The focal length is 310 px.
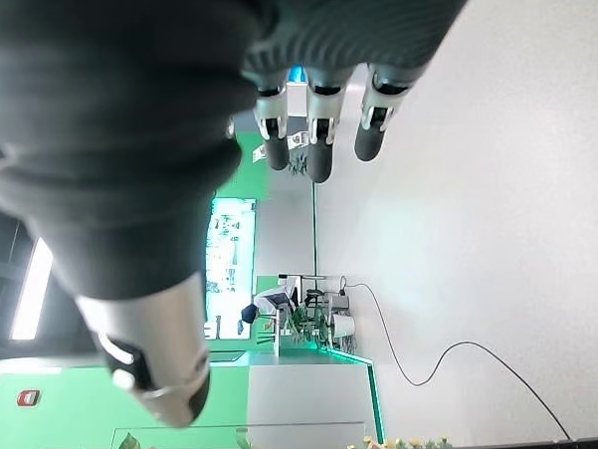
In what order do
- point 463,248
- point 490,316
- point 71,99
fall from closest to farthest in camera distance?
point 71,99
point 490,316
point 463,248

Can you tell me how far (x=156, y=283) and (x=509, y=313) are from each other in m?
1.231

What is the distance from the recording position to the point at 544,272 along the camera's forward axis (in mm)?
929

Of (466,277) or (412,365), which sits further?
(412,365)

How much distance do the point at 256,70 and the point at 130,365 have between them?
0.083 metres

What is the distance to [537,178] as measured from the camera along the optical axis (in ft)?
3.177

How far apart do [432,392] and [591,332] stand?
0.850 metres

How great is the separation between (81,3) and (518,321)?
4.056 feet

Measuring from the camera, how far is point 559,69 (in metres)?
0.907

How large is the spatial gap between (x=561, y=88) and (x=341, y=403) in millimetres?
2024

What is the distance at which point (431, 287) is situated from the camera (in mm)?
1515

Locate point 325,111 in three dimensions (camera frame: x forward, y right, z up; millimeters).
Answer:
(154, 13, 54)

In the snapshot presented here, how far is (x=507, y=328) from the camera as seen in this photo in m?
1.045

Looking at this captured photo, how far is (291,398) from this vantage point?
82.23 inches

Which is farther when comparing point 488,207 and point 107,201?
point 488,207

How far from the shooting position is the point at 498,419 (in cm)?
105.0

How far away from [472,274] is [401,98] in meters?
1.274

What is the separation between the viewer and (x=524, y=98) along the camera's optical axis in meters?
1.025

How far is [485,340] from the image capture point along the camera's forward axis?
1143 millimetres

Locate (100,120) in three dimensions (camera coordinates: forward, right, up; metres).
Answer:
(0.045, -0.029, 0.015)

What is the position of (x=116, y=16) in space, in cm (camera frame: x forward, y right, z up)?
(4.1, -2.4, 2.7)

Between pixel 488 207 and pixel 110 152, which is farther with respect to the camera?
pixel 488 207

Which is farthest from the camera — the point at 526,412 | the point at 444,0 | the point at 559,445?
the point at 526,412
